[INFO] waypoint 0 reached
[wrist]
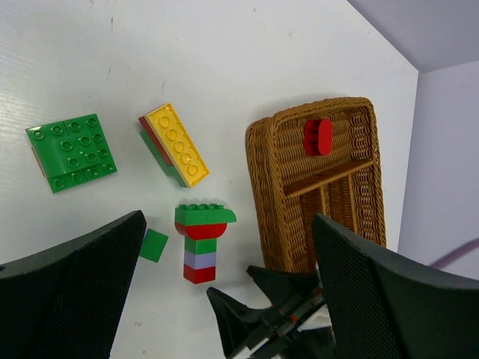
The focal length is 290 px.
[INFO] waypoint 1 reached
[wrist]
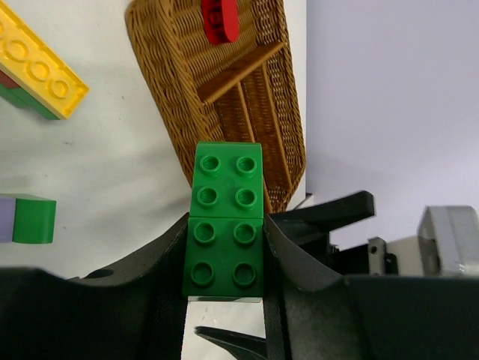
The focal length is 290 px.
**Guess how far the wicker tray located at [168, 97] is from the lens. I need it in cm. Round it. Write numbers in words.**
Thirty-three centimetres.

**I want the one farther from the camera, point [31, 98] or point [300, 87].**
Point [300, 87].

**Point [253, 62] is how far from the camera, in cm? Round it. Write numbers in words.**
Forty-three centimetres.

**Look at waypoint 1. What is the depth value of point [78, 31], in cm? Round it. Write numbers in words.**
Twenty-six centimetres.

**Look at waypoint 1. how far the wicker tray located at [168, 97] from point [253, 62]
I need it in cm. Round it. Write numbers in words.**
Sixteen centimetres.

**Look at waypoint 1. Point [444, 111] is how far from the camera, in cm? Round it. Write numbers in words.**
Sixty-nine centimetres.

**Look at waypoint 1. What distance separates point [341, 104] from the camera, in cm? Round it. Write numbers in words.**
Eighty centimetres.

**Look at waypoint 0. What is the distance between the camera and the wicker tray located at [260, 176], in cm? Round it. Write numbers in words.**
Forty-four centimetres.

